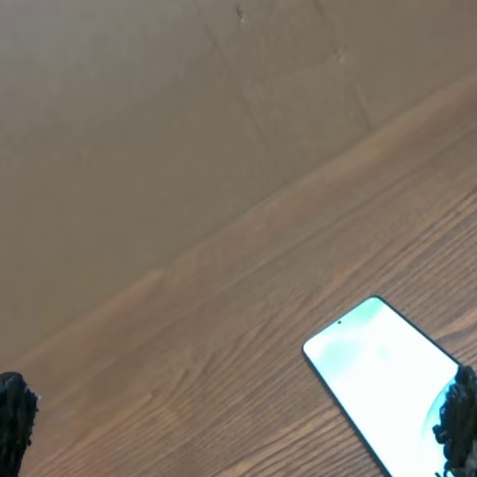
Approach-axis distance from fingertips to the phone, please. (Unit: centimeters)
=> 15.1
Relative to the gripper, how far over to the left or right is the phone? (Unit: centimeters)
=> right 9.3
